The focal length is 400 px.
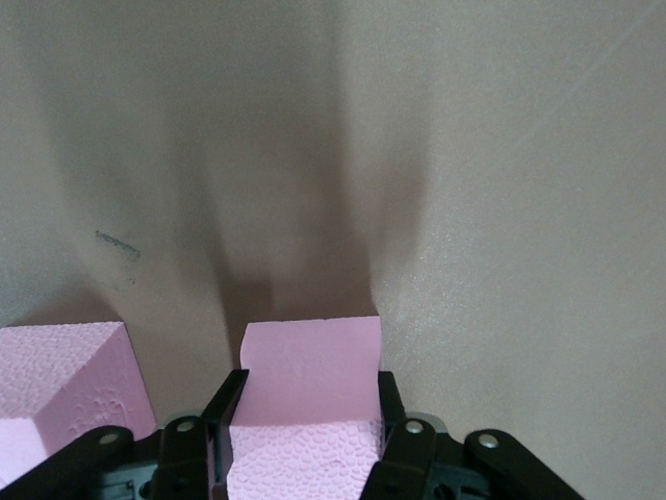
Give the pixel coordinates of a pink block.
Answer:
(303, 400)

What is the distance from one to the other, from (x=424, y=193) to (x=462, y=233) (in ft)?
0.078

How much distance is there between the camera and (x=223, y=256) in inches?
6.75

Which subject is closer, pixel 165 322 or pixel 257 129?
pixel 257 129

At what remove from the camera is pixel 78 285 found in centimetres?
17.9

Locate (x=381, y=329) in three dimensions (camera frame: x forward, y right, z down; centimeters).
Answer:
(18.3, 2.0, 3.4)

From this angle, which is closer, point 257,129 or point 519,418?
point 257,129

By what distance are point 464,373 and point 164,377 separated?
145 millimetres

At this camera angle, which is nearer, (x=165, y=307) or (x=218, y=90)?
(x=218, y=90)

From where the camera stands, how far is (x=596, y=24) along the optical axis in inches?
5.34

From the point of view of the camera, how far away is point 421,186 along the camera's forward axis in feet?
0.519

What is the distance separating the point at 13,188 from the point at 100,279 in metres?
0.049

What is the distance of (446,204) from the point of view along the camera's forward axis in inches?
6.32

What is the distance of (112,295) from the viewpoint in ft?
0.591

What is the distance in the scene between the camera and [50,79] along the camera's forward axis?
0.481 feet

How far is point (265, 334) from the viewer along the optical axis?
0.175m

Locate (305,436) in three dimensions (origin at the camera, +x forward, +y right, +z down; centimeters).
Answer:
(13.0, -1.0, 5.9)

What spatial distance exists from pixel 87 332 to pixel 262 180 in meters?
0.106
